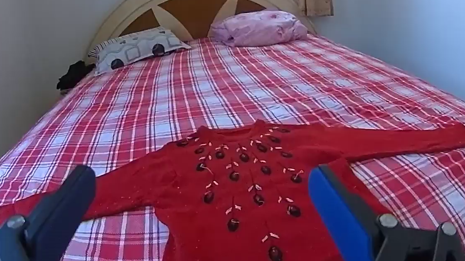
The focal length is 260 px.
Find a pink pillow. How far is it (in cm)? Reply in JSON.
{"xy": [264, 28], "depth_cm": 150.5}
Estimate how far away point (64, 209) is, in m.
0.08
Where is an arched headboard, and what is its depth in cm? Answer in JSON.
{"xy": [183, 1], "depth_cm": 183.1}
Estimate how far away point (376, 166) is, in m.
0.39
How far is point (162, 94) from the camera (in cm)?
95.6
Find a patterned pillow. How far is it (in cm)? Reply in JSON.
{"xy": [124, 50], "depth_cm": 146.5}
